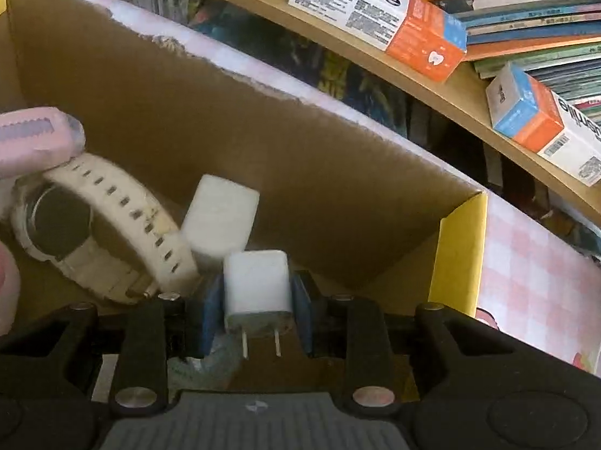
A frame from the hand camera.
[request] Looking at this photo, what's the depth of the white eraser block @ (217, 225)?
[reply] 17.5 centimetres
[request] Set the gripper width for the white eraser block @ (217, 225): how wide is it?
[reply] 2.9 centimetres
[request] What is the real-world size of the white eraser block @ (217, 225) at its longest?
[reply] 4.3 centimetres
